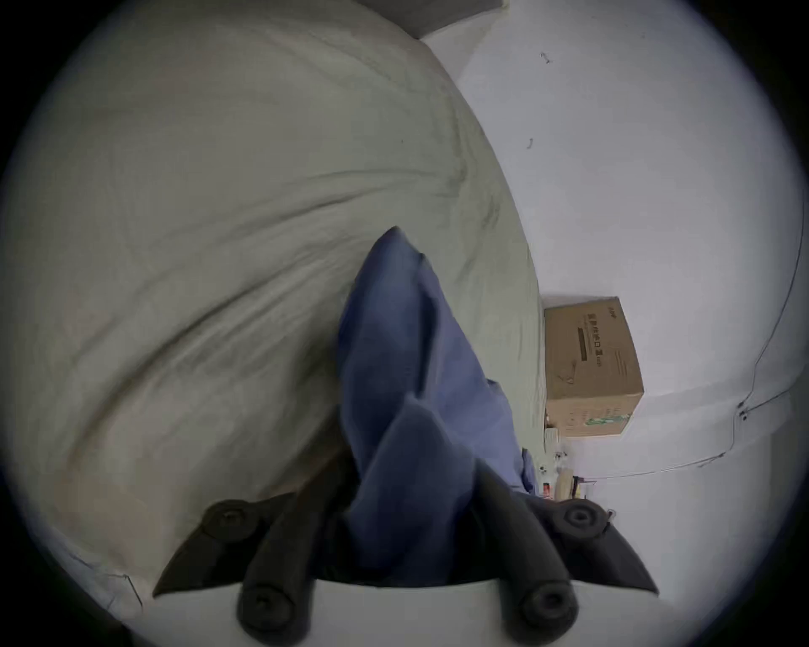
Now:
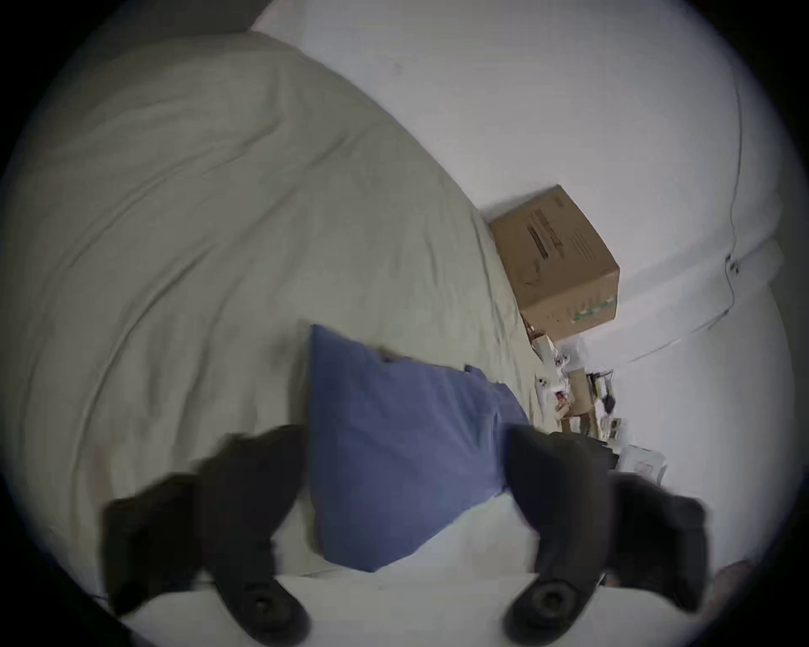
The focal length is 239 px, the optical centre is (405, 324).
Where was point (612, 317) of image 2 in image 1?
[619, 432]
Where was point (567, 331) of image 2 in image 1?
[575, 431]
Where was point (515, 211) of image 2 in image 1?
[571, 307]
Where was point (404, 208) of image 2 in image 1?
[514, 288]
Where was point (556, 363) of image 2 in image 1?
[556, 456]
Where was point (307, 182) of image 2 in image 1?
[480, 245]
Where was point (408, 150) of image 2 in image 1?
[515, 224]
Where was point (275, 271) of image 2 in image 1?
[468, 330]
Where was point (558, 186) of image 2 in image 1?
[616, 298]
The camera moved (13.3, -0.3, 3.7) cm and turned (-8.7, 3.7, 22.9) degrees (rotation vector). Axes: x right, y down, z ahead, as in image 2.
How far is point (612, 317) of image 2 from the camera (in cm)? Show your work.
Match in image 1: (619, 432)
Lens distortion: too large to triangulate
Depth ≈ 101.6 cm
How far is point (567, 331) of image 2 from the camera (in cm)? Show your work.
Match in image 1: (575, 431)
Lens distortion: too large to triangulate
Depth ≈ 113.7 cm
